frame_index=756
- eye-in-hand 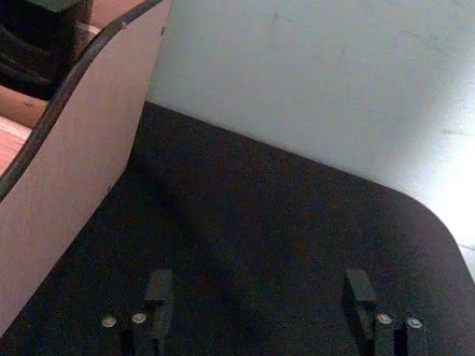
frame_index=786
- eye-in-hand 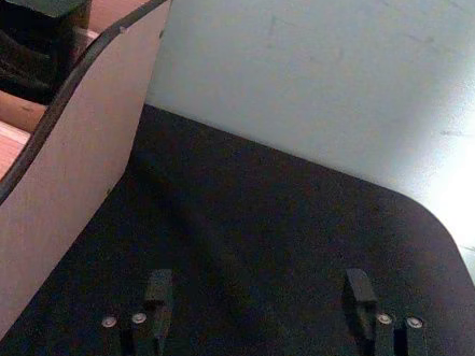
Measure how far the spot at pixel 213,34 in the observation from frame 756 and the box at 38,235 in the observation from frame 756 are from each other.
8.9 inches
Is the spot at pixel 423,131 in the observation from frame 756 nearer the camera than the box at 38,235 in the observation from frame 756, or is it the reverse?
the box at 38,235 in the observation from frame 756
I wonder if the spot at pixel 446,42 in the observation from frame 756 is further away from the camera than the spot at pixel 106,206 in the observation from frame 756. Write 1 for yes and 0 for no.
1
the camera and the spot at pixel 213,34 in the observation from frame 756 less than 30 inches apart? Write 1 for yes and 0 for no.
1
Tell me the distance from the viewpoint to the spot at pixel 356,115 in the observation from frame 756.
15.2 inches
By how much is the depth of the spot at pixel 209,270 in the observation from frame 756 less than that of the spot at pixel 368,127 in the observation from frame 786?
4.7 inches
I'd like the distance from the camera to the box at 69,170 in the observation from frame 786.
7.6 inches
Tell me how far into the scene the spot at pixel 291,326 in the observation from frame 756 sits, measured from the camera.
10.6 inches
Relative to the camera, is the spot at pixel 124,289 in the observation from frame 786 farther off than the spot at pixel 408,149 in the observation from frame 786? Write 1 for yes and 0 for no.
0
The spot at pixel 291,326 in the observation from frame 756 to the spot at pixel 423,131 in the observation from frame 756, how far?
9.1 inches
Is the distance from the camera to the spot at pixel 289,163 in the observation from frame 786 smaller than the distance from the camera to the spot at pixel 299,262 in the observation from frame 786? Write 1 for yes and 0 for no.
0
